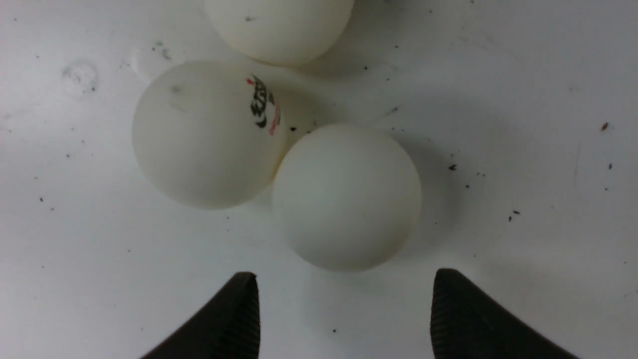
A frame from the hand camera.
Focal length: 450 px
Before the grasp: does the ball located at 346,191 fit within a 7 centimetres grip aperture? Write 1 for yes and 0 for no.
1
